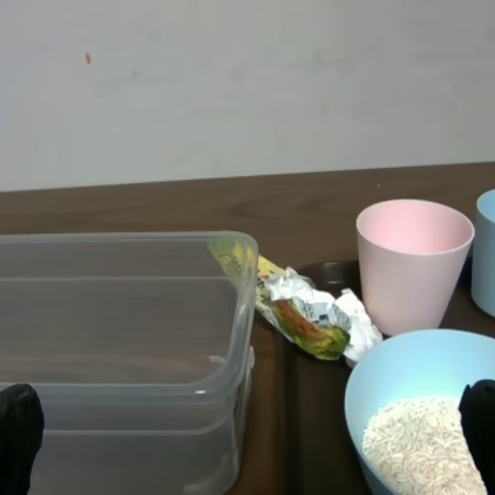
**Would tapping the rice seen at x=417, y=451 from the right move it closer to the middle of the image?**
yes

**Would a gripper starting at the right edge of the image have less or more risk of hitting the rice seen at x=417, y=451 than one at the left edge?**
more

